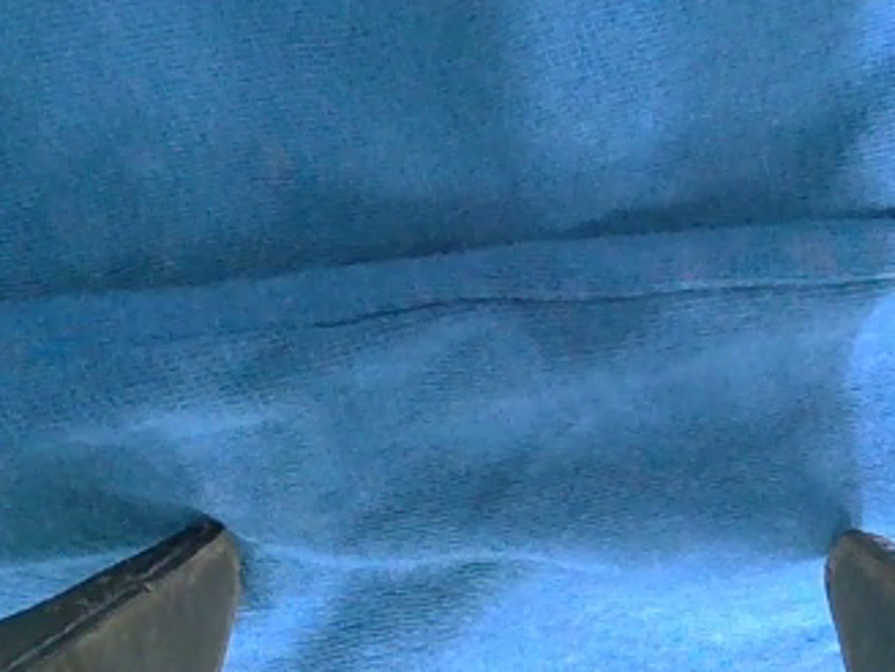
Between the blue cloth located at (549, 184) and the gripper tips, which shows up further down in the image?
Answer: The gripper tips.
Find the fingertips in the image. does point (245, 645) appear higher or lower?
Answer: Lower.
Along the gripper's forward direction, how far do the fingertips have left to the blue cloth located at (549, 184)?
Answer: 1.9 cm.
